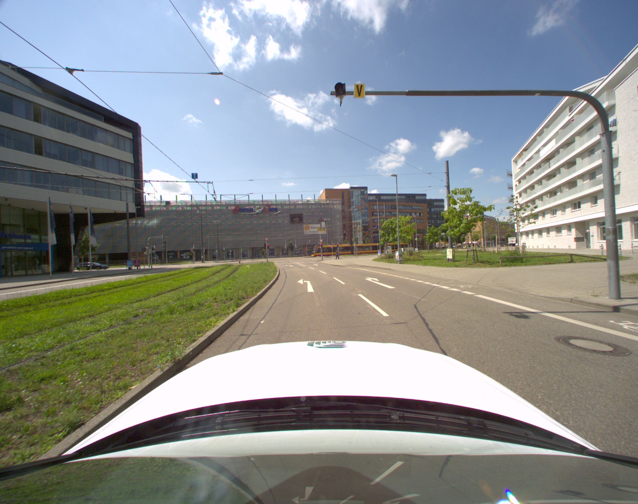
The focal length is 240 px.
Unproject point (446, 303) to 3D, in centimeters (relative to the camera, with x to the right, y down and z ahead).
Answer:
(350, 146, 676)

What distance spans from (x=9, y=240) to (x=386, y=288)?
1782 inches

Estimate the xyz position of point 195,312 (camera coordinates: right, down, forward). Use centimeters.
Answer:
(-325, 155, 607)

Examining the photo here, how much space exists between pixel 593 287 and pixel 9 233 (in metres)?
50.2

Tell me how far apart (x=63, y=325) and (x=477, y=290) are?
11.8m

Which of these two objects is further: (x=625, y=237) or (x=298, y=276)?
(x=625, y=237)

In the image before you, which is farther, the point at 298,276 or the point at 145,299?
the point at 298,276

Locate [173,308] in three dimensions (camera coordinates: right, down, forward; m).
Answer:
(-3.98, 1.50, 6.31)

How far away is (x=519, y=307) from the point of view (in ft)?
19.9

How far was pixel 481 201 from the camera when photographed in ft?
58.7

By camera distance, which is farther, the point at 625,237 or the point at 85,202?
the point at 85,202

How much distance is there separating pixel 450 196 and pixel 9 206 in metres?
47.3

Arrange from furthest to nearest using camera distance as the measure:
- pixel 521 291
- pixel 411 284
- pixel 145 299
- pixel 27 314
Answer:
pixel 411 284, pixel 145 299, pixel 521 291, pixel 27 314

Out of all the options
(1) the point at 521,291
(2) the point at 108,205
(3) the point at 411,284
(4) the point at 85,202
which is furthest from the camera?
(2) the point at 108,205

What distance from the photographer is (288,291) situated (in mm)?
9476

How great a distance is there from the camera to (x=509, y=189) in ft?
190

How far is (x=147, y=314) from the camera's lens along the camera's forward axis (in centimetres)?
622

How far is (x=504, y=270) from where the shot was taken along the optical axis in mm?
13256

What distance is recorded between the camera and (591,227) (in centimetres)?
3045

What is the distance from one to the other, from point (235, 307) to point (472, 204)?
60.9 feet

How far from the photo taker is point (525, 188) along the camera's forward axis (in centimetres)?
4938

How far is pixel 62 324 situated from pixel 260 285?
613 cm

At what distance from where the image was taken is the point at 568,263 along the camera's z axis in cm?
1507
